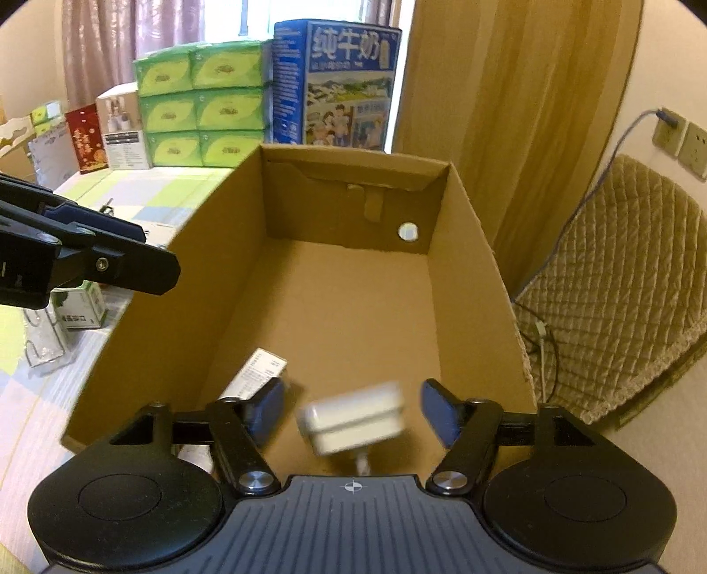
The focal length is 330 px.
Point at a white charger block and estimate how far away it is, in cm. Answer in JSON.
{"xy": [355, 417], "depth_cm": 12.9}
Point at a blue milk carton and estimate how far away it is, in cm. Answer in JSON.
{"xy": [335, 84], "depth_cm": 45.9}
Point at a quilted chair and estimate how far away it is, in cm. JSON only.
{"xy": [619, 282], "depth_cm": 46.1}
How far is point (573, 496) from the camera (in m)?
0.044
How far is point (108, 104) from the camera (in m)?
0.443
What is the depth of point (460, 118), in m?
0.573
